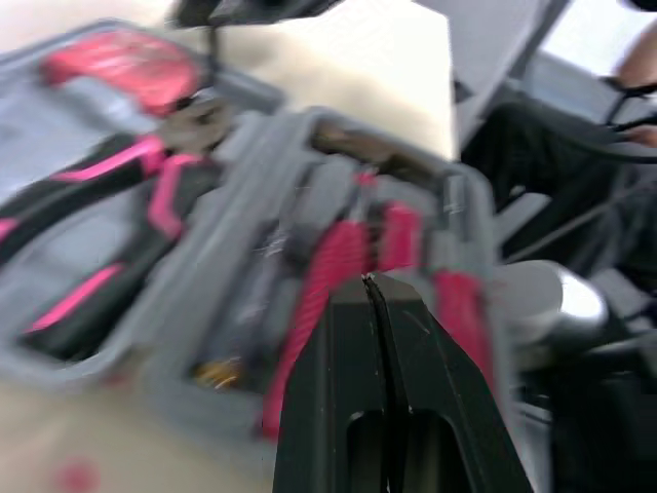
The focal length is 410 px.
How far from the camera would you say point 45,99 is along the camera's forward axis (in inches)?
6.75

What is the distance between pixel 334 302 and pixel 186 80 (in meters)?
0.185

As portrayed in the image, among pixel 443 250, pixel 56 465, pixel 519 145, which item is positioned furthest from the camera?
pixel 519 145

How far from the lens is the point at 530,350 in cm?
31.0

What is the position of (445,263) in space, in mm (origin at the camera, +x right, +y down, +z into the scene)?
(54, 7, 192)

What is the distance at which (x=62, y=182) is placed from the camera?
0.139 meters

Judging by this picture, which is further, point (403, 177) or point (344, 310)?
point (403, 177)

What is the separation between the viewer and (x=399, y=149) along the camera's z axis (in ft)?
0.773

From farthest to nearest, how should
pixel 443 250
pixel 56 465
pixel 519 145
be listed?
pixel 519 145
pixel 443 250
pixel 56 465

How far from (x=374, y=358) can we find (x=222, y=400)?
2.76 inches

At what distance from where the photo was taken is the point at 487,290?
0.185m

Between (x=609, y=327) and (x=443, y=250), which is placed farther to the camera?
(x=609, y=327)

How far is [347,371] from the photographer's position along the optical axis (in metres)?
0.061

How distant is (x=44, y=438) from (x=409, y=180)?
0.651 ft

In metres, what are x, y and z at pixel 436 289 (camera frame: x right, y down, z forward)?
(0.045, 0.017, 0.175)

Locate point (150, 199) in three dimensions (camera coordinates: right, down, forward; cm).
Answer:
(-6.8, -1.9, 14.8)

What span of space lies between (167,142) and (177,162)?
0.055ft

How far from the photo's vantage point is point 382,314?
7.3 cm

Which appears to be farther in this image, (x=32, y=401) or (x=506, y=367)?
(x=506, y=367)

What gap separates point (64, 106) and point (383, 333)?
181 millimetres

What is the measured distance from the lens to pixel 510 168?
2.908ft

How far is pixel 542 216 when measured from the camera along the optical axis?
845mm

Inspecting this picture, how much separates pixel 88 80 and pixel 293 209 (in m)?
0.116
